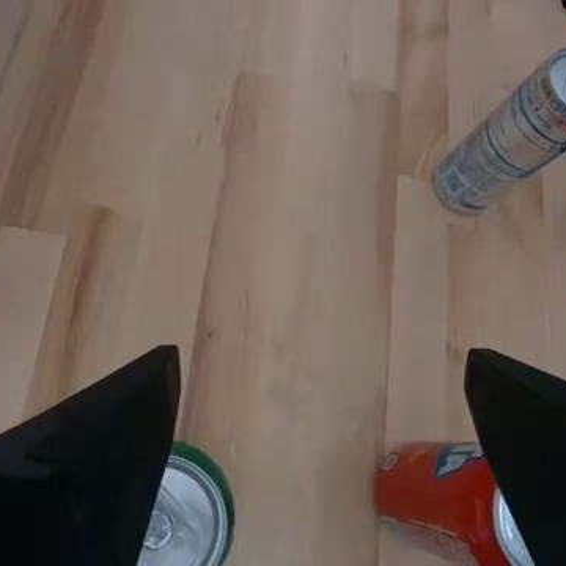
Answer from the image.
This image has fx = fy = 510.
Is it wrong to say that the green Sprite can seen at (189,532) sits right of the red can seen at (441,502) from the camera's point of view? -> yes
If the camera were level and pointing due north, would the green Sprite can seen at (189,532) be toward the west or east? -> west
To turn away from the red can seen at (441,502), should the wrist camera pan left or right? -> left
